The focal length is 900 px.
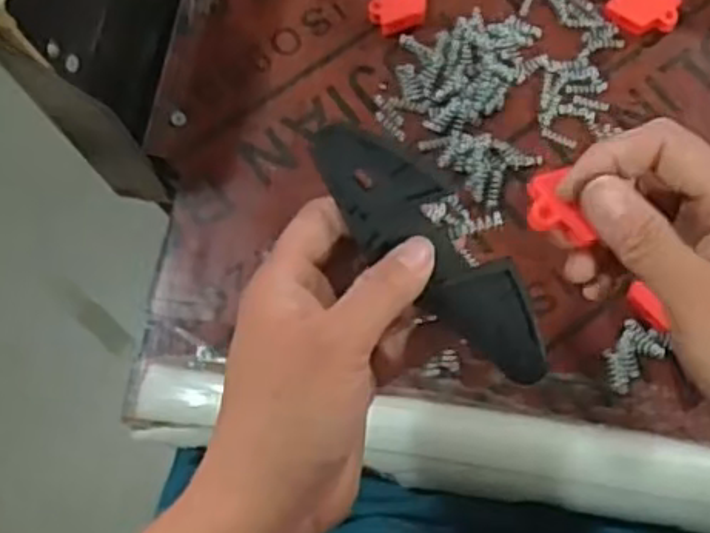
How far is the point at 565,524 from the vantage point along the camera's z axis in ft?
1.541

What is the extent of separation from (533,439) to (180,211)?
9.18 inches

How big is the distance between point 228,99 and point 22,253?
829mm

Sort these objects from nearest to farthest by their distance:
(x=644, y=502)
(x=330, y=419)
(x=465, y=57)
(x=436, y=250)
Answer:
(x=330, y=419)
(x=436, y=250)
(x=644, y=502)
(x=465, y=57)

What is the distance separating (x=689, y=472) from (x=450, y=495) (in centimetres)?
12.4

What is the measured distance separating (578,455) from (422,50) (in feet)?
0.819

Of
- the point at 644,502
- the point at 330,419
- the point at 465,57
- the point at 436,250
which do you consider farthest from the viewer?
the point at 465,57

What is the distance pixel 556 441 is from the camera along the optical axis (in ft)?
1.519

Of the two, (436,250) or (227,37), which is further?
(227,37)

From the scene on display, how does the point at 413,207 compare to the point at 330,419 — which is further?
the point at 413,207

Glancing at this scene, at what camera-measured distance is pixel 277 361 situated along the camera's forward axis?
31.0 centimetres

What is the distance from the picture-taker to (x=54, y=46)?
0.441 m

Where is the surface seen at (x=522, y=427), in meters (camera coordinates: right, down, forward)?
(0.088, 0.084, 0.466)

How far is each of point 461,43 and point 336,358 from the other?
0.281 meters

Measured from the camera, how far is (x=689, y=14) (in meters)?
0.532

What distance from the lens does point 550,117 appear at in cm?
51.5

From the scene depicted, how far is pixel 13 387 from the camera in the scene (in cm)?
126.5

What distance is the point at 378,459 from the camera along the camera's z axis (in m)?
0.465

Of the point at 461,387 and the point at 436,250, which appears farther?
the point at 461,387

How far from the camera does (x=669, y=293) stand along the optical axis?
1.023ft

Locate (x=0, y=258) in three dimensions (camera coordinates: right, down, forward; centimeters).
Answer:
(-48.1, -1.2, 127.2)

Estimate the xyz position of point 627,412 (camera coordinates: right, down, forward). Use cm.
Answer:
(14.5, 7.7, 47.0)

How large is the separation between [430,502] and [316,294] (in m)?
0.193
